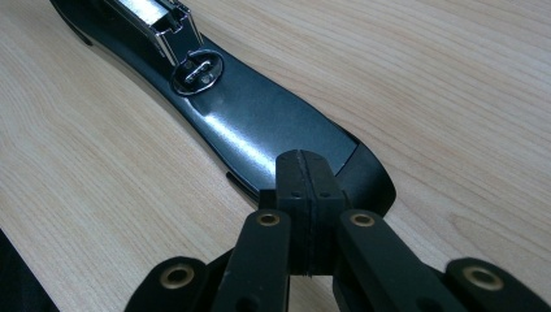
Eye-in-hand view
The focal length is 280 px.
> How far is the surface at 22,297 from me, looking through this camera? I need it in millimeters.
approx. 123 mm
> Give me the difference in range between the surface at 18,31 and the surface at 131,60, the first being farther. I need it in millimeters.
approx. 38 mm
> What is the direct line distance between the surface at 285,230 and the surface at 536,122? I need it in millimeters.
approx. 142 mm
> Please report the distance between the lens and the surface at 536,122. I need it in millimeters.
approx. 132 mm
